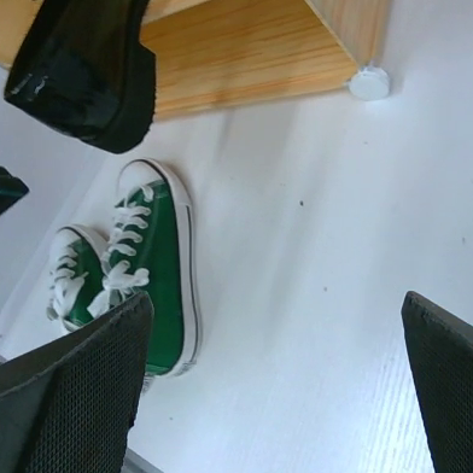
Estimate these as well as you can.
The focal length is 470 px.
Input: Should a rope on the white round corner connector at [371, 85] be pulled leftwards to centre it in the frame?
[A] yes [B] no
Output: A
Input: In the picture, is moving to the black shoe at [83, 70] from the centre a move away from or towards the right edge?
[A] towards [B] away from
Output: B
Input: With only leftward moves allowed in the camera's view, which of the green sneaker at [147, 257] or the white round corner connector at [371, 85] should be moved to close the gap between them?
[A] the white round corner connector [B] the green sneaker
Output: A
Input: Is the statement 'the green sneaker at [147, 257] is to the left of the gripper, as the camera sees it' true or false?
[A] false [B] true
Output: B
